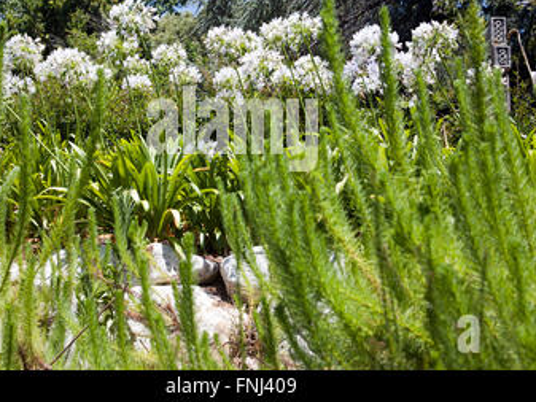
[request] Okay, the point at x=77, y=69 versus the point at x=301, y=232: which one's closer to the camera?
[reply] the point at x=301, y=232
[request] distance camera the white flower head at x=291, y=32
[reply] ~6.7 ft
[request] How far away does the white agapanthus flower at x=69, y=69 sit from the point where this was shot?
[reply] ~7.1 ft
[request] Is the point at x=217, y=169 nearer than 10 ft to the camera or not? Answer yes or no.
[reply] yes
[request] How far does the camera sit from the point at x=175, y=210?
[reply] ~5.7 ft
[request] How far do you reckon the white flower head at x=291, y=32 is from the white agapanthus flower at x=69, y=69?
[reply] ~2.4 ft
